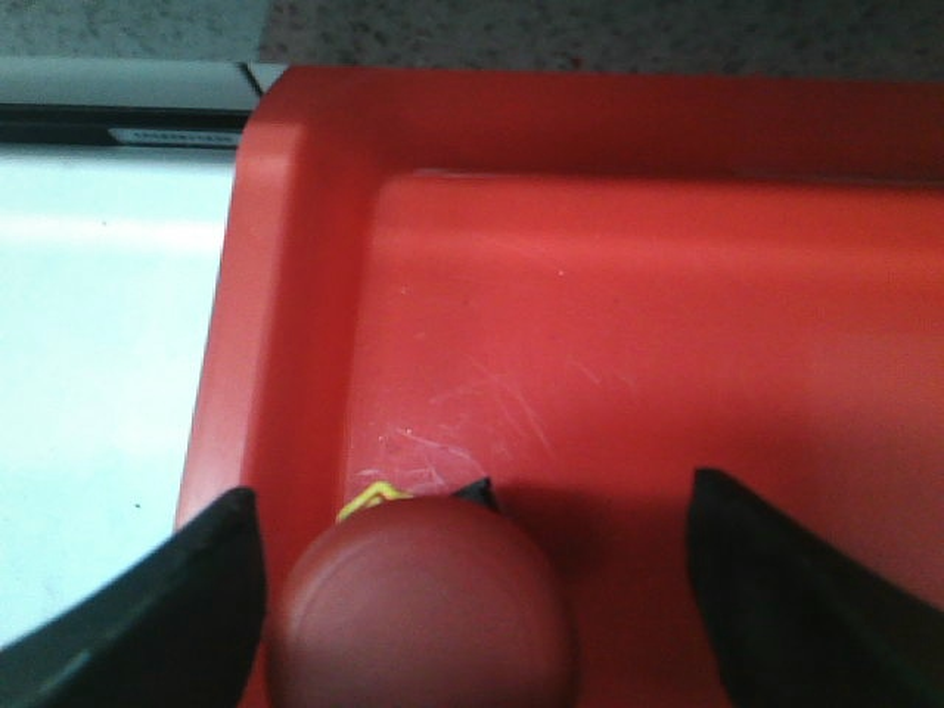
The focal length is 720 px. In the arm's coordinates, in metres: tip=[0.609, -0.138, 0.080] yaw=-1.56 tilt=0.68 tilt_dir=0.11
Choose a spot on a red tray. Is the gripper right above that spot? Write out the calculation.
Red tray: pixel (578, 291)
Going straight down, the gripper lands at: (485, 536)
Error right in the picture ≈ 0.021 m
Error up in the picture ≈ 0.059 m
Picture right, in the arm's axes = (cos(yaw), sin(yaw)) = (cos(-1.56), sin(-1.56)) = (0.011, -1.000)
Picture up, in the arm's axes = (-sin(yaw), cos(yaw)) = (1.000, 0.011)
Move = error right × picture right + error up × picture up = 0.021 × (0.011, -1.000) + 0.059 × (1.000, 0.011) = (0.059, -0.020) m
Goal = tip + move = (0.609, -0.138) + (0.059, -0.020) = (0.668, -0.158) m
Distance to move = √(0.059² + (-0.020)²) = 0.062 m
Lined up (within 0.02 m)? 0.062 ≥ 0.02, so no
